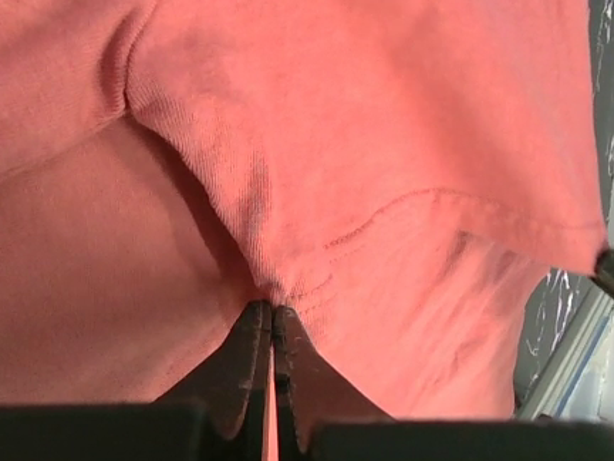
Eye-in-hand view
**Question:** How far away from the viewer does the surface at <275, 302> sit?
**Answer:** 15.6 cm

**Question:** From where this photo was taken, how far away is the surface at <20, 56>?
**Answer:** 9.5 cm

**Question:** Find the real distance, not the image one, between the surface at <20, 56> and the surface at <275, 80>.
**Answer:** 6.7 cm

